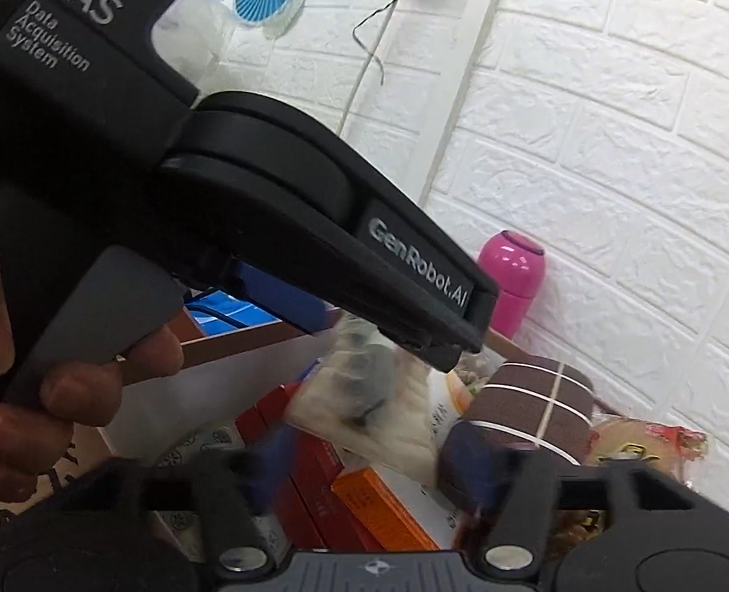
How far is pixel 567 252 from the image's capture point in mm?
398

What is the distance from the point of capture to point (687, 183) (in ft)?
1.034

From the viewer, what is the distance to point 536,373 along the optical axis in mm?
229

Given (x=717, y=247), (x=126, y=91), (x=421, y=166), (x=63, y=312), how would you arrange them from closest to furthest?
(x=126, y=91) < (x=63, y=312) < (x=717, y=247) < (x=421, y=166)

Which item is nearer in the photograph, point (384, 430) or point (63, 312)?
point (63, 312)

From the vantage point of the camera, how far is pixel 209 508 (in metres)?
0.068

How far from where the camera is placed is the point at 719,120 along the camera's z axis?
28.5 centimetres

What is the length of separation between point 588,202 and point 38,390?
0.424 meters

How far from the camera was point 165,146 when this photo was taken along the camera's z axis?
7.2 centimetres

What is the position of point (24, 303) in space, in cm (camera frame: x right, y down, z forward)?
(-7.5, 0.0, 8.0)

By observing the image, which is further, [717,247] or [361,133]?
[361,133]

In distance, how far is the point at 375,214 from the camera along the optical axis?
7.9 cm

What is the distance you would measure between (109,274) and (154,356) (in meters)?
0.030

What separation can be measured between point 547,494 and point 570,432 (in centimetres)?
12.4

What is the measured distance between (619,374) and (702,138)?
0.768 ft

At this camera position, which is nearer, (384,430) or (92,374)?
(92,374)

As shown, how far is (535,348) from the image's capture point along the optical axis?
42.4cm

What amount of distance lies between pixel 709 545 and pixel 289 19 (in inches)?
30.29

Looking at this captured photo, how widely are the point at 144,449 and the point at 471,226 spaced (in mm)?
376

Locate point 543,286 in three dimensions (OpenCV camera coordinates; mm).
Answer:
(173, -11, 416)

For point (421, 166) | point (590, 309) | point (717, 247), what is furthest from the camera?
point (421, 166)

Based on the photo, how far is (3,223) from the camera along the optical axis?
2.80 inches

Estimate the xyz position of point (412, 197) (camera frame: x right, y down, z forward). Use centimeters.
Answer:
(5.2, -11.1, 49.6)
